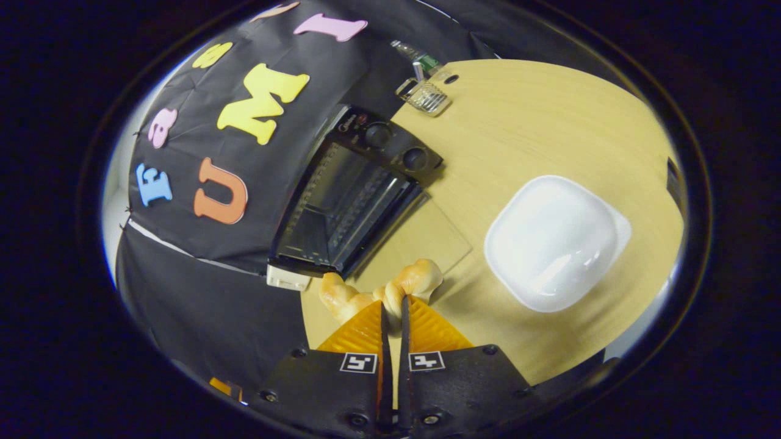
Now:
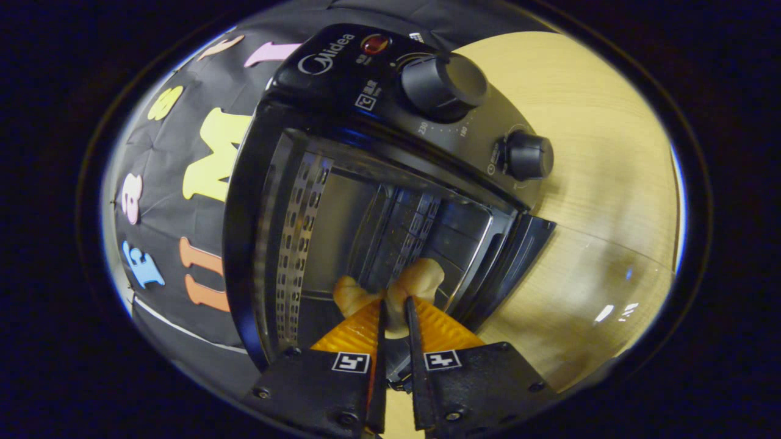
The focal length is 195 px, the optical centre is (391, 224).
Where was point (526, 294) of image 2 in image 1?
[409, 222]
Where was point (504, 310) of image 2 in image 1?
[399, 229]
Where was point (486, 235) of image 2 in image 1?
[393, 186]
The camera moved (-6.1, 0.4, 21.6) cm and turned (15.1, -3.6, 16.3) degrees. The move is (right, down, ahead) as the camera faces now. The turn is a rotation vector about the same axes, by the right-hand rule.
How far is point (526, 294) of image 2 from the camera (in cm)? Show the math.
Match in image 1: (409, 222)
Lens distortion: too large to triangulate
Depth ≈ 14.1 cm
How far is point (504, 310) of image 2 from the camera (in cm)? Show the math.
Match in image 1: (399, 229)
Lens distortion: too large to triangulate
Depth ≈ 15.9 cm
